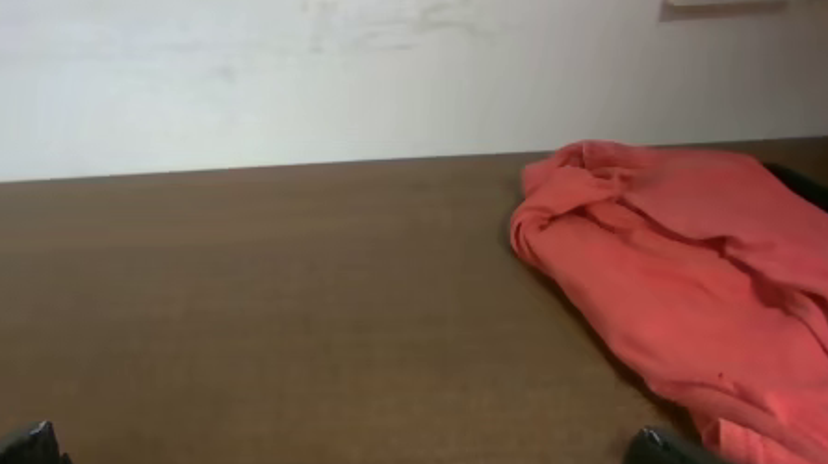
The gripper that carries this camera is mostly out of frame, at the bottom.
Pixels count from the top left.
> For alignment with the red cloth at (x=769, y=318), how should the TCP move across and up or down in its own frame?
Move 0.256m to the right and 0.124m down.
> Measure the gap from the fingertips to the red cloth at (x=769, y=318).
Around 0.369m, I'd say.
